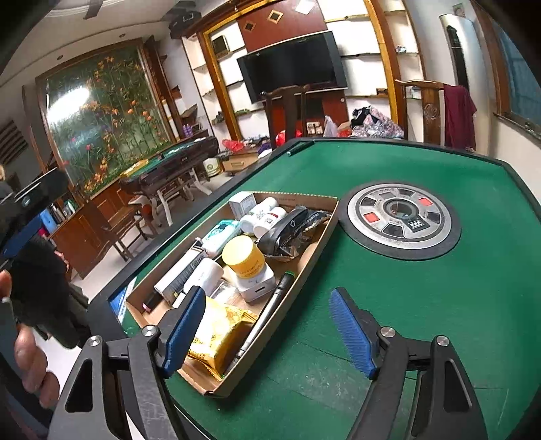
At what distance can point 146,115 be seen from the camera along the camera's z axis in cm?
237.5

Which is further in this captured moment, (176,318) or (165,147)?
(165,147)

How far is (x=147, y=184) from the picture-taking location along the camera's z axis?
1.385 m

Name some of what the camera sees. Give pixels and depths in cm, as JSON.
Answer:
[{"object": "green felt", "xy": [439, 304], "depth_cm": 16.0}, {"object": "round grey control panel", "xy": [402, 220], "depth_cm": 27.5}, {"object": "jar", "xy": [242, 253], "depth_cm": 21.9}]

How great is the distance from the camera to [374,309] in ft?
0.623

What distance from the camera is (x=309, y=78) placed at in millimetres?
1698

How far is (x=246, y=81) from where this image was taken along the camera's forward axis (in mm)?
2033

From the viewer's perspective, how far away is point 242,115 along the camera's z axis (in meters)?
2.563

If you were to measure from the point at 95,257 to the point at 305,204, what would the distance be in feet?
9.440

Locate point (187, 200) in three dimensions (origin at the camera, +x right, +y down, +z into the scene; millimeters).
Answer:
(-1047, -430, 2551)

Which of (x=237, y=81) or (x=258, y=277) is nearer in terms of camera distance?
(x=258, y=277)

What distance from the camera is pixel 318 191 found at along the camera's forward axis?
1.348ft

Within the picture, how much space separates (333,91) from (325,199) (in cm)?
213.5

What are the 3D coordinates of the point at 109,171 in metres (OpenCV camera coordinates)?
(-2.140, -0.850, 2.123)

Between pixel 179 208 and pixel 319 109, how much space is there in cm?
204.0

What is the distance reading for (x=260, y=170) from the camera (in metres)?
0.586

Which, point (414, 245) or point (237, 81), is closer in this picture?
point (414, 245)

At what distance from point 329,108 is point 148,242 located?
2436 mm
